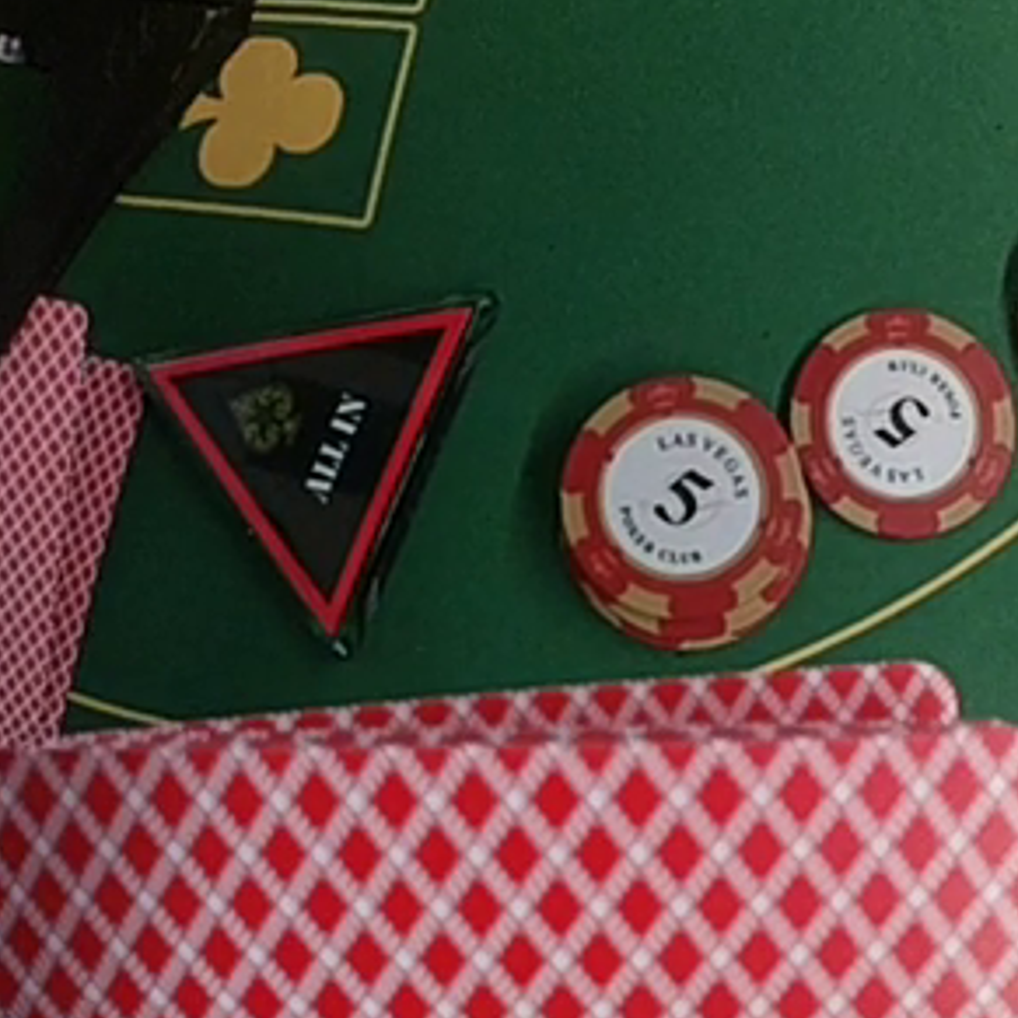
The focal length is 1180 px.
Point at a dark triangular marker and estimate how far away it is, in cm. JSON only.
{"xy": [316, 432], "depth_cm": 20.1}
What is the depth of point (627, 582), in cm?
19.2
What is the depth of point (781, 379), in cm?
20.0
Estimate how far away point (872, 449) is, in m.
0.20
